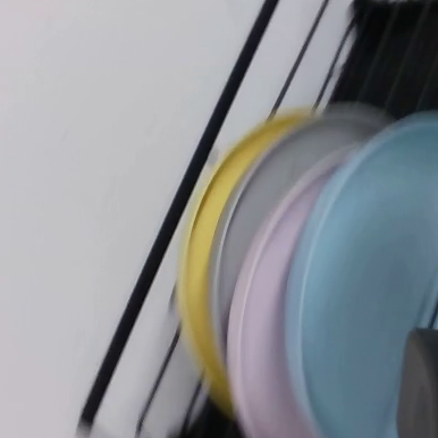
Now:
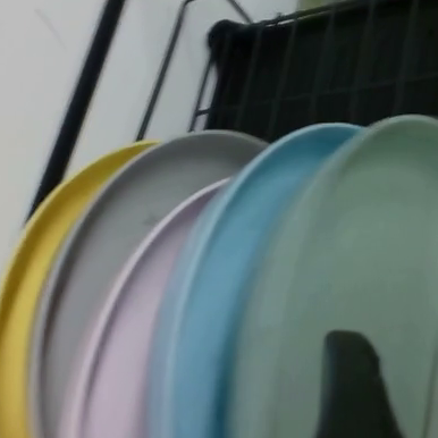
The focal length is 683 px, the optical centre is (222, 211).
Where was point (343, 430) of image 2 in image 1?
on the gripper
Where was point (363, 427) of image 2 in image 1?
on the gripper
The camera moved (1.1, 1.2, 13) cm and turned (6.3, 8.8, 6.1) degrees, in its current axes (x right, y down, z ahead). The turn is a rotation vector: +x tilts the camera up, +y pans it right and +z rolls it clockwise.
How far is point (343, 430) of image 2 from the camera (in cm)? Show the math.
Match in image 1: it moves with the camera, so can't triangulate
Estimated depth: about 8.2 cm
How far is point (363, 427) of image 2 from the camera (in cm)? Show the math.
Match in image 1: it moves with the camera, so can't triangulate
Estimated depth: about 8.2 cm
